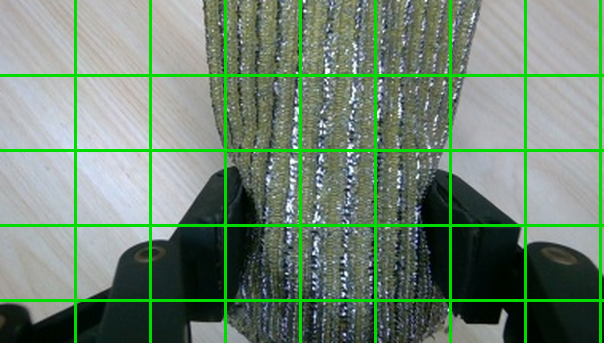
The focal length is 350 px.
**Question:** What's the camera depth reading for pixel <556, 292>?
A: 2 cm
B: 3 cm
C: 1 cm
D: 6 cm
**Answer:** D: 6 cm

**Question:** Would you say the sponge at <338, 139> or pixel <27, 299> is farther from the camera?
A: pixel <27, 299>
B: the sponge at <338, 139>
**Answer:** A: pixel <27, 299>

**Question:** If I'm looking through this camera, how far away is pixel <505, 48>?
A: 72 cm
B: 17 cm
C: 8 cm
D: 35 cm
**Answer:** B: 17 cm

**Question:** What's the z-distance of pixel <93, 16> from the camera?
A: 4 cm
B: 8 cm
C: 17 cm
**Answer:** C: 17 cm

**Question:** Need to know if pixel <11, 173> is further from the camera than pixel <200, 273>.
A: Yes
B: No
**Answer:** A: Yes

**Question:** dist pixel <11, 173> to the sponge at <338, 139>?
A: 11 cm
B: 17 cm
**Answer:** B: 17 cm

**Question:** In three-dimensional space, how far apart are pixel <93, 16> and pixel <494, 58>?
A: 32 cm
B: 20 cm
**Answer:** B: 20 cm

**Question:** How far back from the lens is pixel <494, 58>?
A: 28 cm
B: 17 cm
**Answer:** B: 17 cm

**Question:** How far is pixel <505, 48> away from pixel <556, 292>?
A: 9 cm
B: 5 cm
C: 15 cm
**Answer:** C: 15 cm

